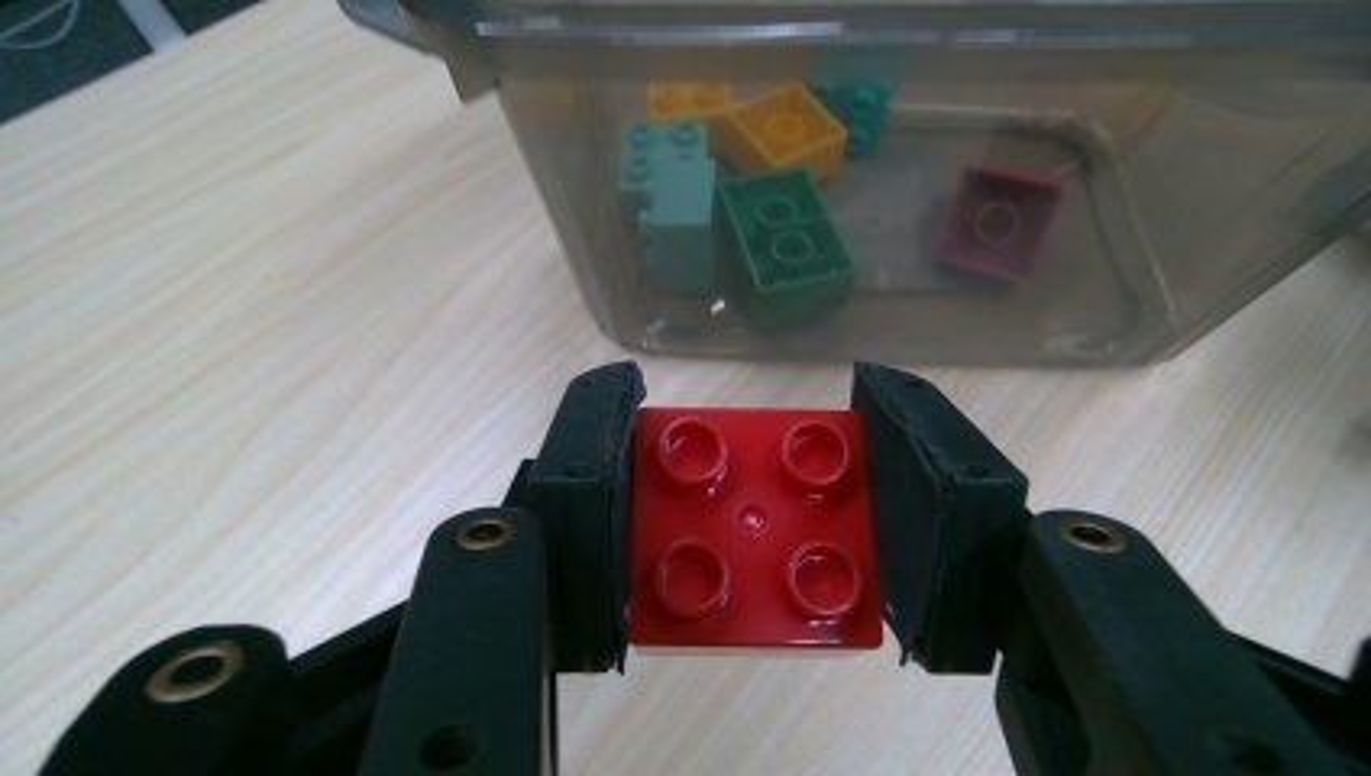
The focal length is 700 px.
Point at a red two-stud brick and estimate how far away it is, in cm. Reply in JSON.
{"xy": [755, 548], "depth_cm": 9.2}
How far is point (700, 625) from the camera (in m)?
0.087
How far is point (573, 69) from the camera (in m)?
0.119
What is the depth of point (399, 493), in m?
0.215
